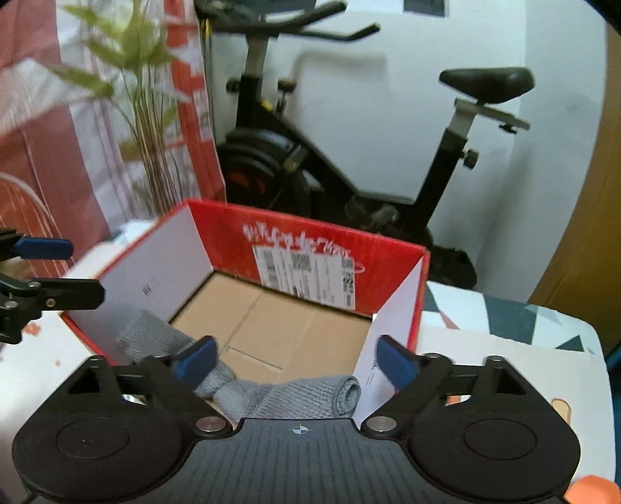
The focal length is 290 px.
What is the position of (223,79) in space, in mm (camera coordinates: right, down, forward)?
(-288, -764, 940)

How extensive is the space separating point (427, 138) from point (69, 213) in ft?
3.389

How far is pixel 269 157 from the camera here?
818 mm

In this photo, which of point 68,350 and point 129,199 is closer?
point 68,350

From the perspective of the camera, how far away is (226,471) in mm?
43

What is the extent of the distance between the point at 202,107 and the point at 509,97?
0.747m

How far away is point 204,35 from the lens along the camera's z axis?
807mm

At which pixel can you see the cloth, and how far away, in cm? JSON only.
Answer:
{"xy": [271, 395], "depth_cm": 24.8}

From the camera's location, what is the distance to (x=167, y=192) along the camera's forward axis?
66.2cm

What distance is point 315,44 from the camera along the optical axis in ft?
2.554

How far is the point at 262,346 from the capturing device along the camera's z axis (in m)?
0.335

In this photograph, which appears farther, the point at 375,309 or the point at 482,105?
the point at 482,105

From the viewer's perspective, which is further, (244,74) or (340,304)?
(244,74)

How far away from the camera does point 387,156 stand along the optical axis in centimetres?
94.2

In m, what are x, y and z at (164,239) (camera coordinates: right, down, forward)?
(-0.165, -0.040, 0.336)

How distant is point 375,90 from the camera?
2.662 ft

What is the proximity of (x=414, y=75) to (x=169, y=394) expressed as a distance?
1.022 meters

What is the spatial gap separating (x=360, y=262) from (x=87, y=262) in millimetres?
525

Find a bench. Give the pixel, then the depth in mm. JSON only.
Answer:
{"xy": [537, 353], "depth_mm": 286}
